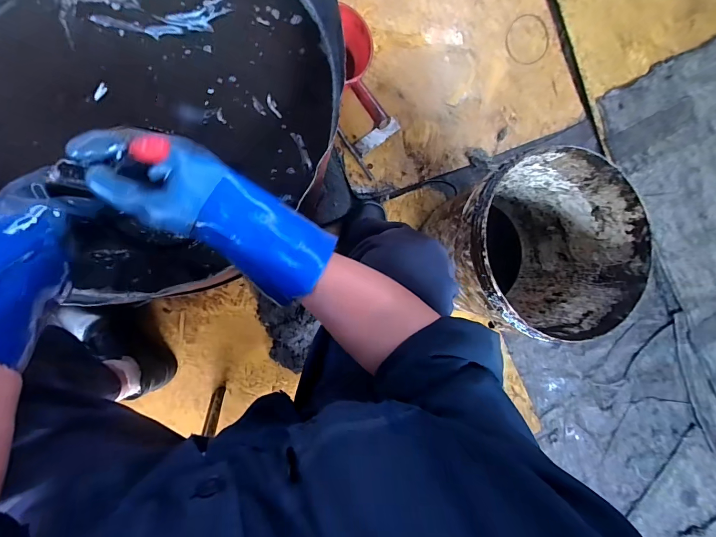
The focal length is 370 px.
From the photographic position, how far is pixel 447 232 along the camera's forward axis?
66.0cm

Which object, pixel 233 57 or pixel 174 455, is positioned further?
pixel 233 57

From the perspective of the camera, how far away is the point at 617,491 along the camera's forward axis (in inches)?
30.85

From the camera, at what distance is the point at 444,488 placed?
0.222 meters

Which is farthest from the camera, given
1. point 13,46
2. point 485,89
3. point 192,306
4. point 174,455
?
point 485,89

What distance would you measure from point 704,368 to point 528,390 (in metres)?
0.320

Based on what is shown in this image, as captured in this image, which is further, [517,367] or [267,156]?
[517,367]

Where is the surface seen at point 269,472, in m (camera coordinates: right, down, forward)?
(-0.066, 0.152, 0.271)

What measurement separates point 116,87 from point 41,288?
29.1 cm

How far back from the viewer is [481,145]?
33.38 inches

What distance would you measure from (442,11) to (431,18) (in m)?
0.033

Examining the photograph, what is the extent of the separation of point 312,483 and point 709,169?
112.9 cm

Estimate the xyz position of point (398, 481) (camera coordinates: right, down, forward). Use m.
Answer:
(0.025, 0.132, 0.227)

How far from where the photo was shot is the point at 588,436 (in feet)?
2.609

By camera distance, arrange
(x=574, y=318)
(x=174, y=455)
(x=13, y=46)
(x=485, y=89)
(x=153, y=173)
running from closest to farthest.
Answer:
1. (x=153, y=173)
2. (x=174, y=455)
3. (x=13, y=46)
4. (x=574, y=318)
5. (x=485, y=89)

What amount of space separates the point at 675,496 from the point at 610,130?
81.0 centimetres

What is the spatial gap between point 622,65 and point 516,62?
0.882 ft

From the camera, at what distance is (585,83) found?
863 millimetres

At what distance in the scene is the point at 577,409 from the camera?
80.1cm

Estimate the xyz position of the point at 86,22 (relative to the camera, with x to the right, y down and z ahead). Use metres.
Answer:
(-0.341, -0.308, 0.457)

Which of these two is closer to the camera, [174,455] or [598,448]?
[174,455]

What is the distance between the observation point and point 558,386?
0.811 metres

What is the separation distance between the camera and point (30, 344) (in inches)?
12.38
